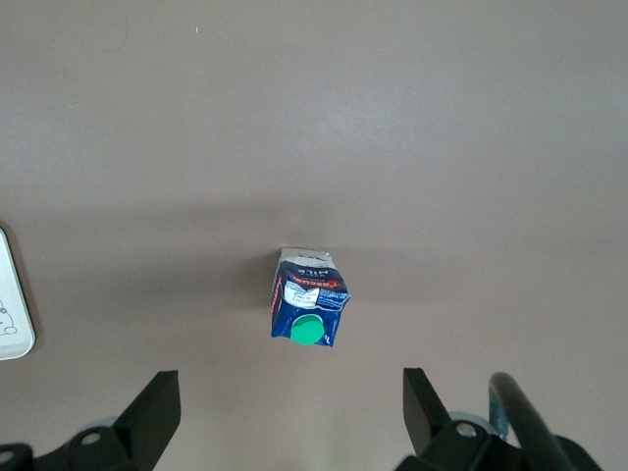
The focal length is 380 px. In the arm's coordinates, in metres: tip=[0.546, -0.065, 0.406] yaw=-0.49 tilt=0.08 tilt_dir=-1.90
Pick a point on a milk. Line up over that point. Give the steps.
Milk: at (309, 299)
Spot straight below the gripper: (302, 223)
Gap right in the picture ≈ 0.009 m
Gap up in the picture ≈ -0.045 m
Picture right, in the arm's axes = (cos(yaw), sin(yaw)) = (cos(-0.49), sin(-0.49)) = (0.882, -0.471)
Picture up, in the arm's axes = (-sin(yaw), cos(yaw)) = (0.471, 0.882)
Move = gap right * picture right + gap up * picture up = 0.009 * (0.882, -0.471) + (-0.045) * (0.471, 0.882) = (-0.013, -0.044) m
New position = tip + move = (0.546, -0.065) + (-0.013, -0.044) = (0.533, -0.109) m
Distance to move = sqrt((-0.013)^2 + (-0.044)^2) = 0.046 m
Lined up to begin with (within 0.02 m)? 0.046 >= 0.02, so no
